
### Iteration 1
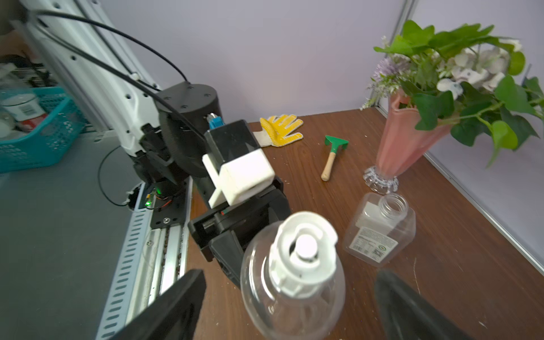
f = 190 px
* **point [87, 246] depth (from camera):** 0.406m
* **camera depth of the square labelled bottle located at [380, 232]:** 0.316m

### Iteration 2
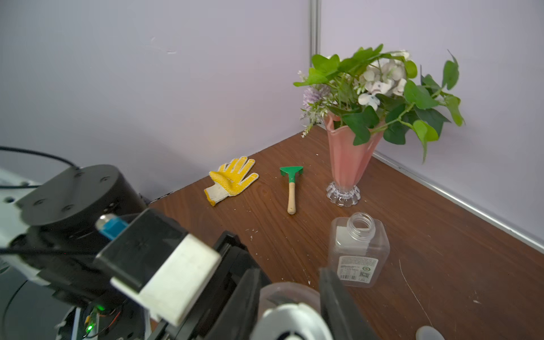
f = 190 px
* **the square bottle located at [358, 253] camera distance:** 0.299m
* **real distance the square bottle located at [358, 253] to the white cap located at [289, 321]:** 0.262m
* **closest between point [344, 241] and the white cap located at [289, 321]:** the white cap located at [289, 321]
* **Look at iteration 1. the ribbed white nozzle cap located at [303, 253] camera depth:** 0.080m
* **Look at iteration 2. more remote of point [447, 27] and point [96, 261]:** point [447, 27]

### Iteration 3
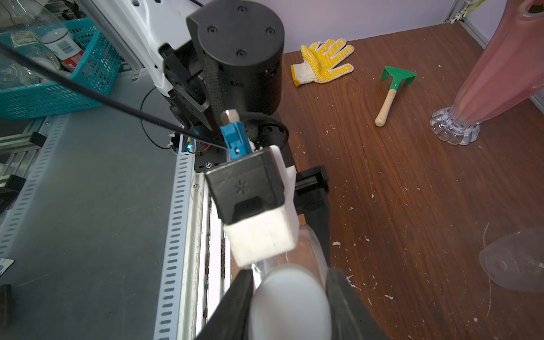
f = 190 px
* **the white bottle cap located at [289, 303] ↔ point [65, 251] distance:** 0.548m

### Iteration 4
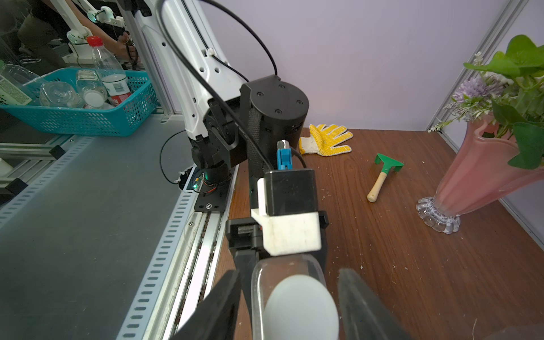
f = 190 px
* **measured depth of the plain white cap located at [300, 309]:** 0.093m
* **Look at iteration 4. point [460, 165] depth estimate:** 0.362m

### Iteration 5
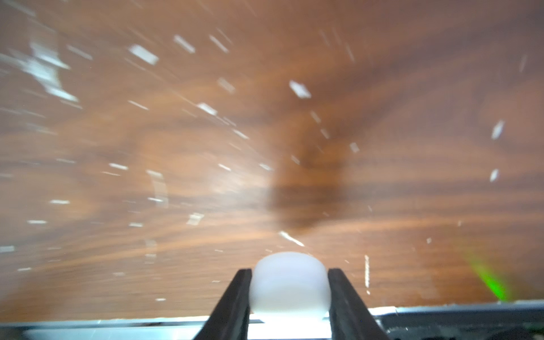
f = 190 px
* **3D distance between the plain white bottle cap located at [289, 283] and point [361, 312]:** 0.028m
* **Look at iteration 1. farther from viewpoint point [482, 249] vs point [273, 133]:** point [273, 133]

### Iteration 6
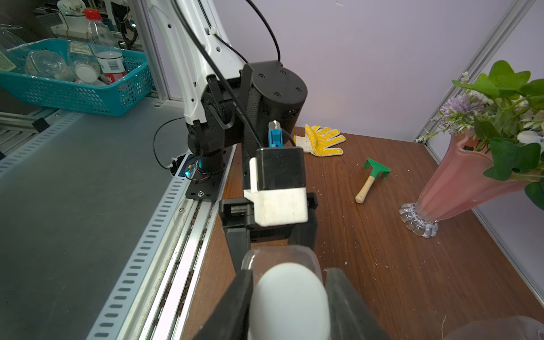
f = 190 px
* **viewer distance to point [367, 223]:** 0.483m
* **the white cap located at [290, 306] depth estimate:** 0.074m
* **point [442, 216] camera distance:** 0.430m
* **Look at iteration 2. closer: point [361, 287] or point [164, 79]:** point [361, 287]
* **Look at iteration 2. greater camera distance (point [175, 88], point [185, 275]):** point [175, 88]
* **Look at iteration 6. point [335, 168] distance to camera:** 0.608m
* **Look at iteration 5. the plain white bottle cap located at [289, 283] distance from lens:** 0.080m
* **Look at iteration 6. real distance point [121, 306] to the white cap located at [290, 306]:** 0.386m
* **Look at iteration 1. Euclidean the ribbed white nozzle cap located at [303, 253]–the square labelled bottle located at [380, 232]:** 0.288m
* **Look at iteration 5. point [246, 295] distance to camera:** 0.084m
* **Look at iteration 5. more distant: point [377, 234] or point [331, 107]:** point [377, 234]
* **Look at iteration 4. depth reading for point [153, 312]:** 0.324m
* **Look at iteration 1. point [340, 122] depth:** 0.727m
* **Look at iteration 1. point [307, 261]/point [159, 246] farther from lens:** point [159, 246]
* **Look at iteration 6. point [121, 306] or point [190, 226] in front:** point [121, 306]
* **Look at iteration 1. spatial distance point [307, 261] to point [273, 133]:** 0.575m
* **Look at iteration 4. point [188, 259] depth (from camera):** 0.387m
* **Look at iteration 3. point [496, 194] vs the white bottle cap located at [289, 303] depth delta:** 0.289m
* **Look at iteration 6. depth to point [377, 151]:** 0.705m
